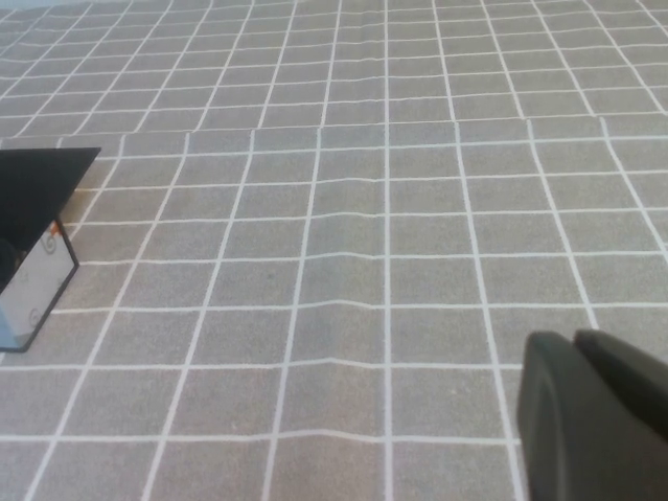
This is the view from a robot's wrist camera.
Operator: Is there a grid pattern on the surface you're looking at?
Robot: Yes, there is.
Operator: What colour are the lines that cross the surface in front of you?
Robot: White
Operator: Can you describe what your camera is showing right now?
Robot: I see a grey surface covered in a grid of white lines, with part of a black and white object at the left edge and a blurry dark shape at the bottom right.
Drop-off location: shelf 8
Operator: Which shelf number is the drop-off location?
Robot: Shelf 8
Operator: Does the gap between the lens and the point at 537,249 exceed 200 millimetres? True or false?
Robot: true
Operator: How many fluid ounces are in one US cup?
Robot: 8 fluid ounces
